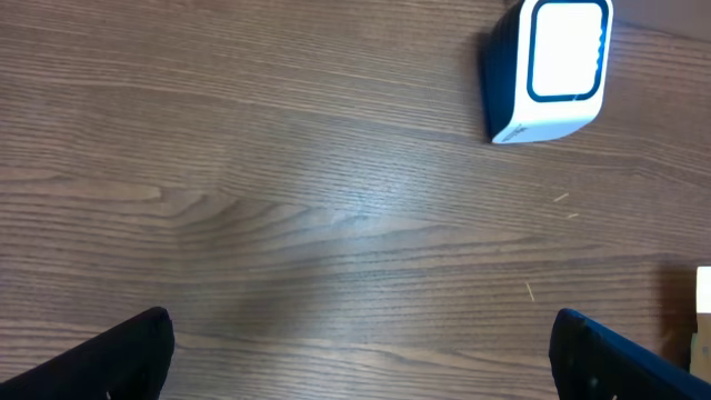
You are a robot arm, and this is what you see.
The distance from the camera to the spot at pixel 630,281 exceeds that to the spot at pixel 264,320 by 62 mm.
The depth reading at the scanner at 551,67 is 307 mm.
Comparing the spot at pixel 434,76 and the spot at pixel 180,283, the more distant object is the spot at pixel 434,76.
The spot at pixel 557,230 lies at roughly 378 mm from the camera.
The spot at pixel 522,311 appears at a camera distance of 364 mm.
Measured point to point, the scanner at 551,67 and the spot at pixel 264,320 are 335 mm apart.
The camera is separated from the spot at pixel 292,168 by 341 mm.
